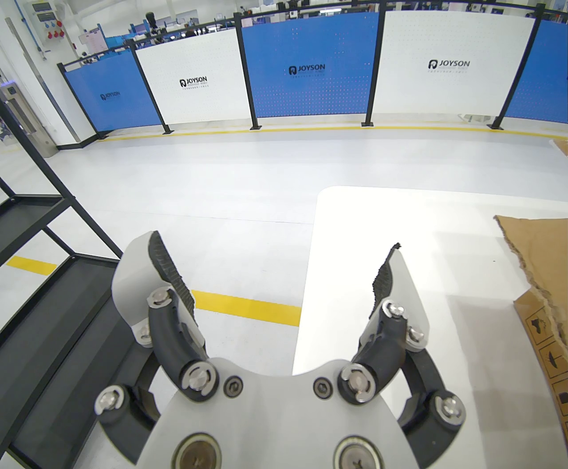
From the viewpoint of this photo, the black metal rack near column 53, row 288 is 86.2 centimeters away.
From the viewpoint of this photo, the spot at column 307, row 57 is 217.4 centimeters away.
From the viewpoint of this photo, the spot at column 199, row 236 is 145.3 centimeters away.
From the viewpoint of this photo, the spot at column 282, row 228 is 141.2 centimeters away.
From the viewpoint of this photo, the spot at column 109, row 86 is 281.7 centimeters away.
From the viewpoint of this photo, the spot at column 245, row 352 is 92.2 centimeters away.
